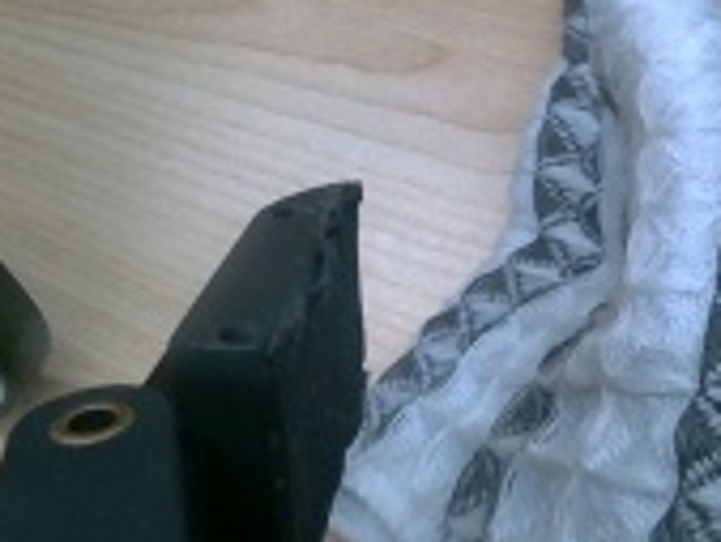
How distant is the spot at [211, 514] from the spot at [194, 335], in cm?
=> Approx. 1.5 cm
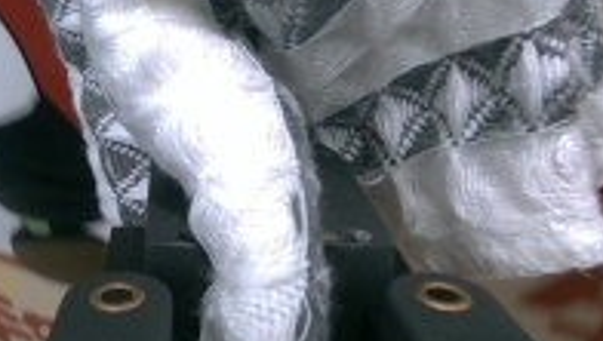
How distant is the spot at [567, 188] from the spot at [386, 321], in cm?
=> Approx. 3.1 cm
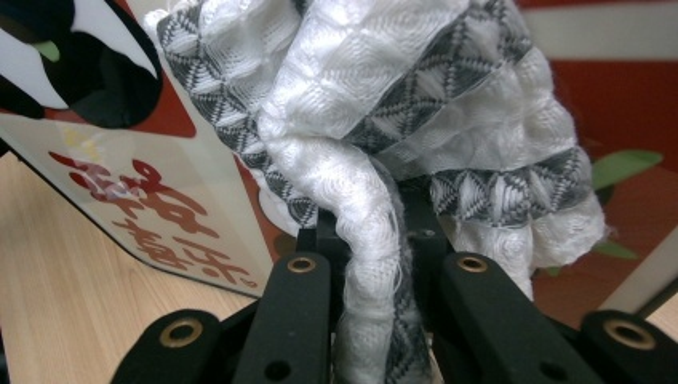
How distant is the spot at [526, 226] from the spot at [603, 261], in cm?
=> Approx. 3.7 cm
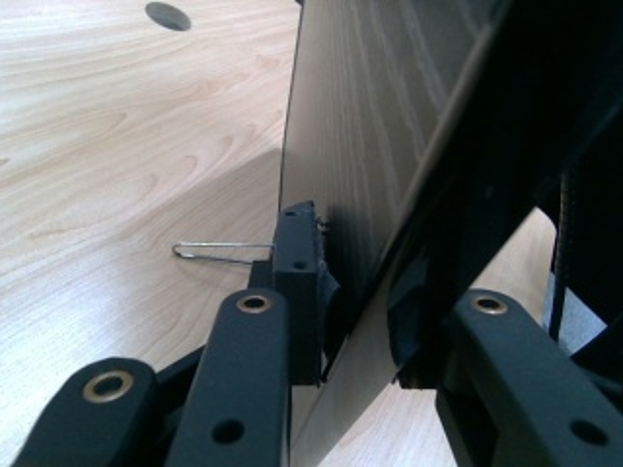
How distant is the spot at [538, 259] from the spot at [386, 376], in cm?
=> Approx. 50.3 cm
